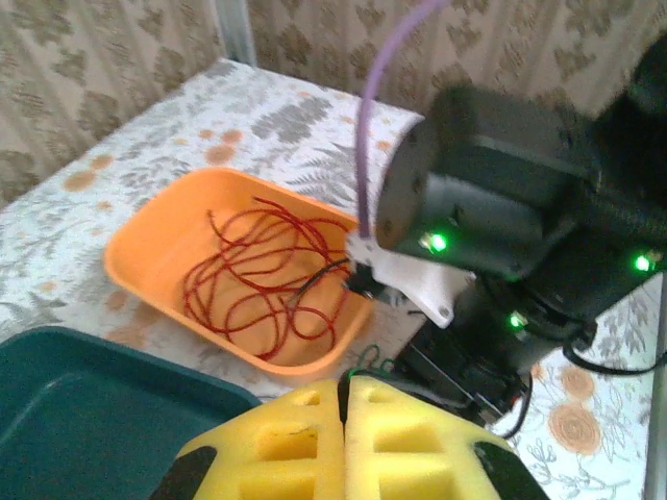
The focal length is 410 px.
distance camera to the orange bin seen at (136, 260) ... 15.0 inches
3D distance between the teal bin seen at (63, 385) and the orange bin seen at (136, 260) ... 4.8 inches
closer: pixel (537, 215) or the teal bin seen at (63, 385) ... Pixel (537, 215)
camera range to pixel (331, 215) ... 15.3 inches
pixel (6, 229) camera distance ... 18.5 inches
